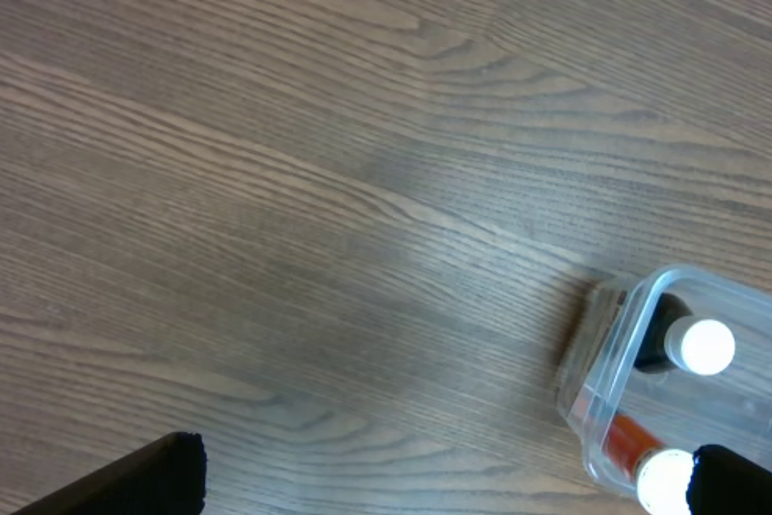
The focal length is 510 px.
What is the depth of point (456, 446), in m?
0.375
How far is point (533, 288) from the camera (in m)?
0.374
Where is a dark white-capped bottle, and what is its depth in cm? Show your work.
Position in the image: (688, 343)
Opposite edges: (648, 329), (731, 363)
Size in the image = √((731 - 648)² + (363 - 329)²) = 90 px
Actual size ≈ 4.7 cm
Depth = focal length · actual size / size in the image = 510 · 4.7 / 90 = 26.6 cm
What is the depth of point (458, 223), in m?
0.367
